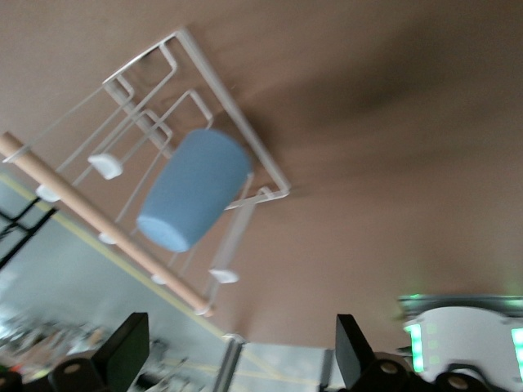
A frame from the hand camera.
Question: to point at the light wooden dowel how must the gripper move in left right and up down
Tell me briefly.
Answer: The move is 0.162m to the left and 0.084m up.

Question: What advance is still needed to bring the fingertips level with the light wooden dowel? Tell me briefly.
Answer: Around 0.072m to go.

